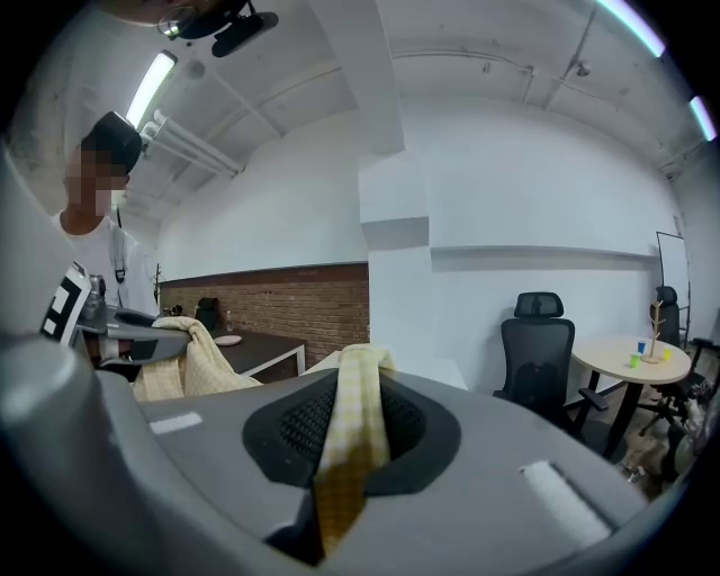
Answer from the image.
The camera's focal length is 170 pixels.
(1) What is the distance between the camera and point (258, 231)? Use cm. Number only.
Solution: 155.0
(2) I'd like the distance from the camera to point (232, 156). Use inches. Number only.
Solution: 68.8
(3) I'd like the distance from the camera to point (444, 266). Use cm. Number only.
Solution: 117.5
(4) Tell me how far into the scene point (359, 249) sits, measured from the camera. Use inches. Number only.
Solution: 49.0
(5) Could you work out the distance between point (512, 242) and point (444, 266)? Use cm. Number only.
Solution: 50.9
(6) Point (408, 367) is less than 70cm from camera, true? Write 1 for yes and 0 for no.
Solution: 0
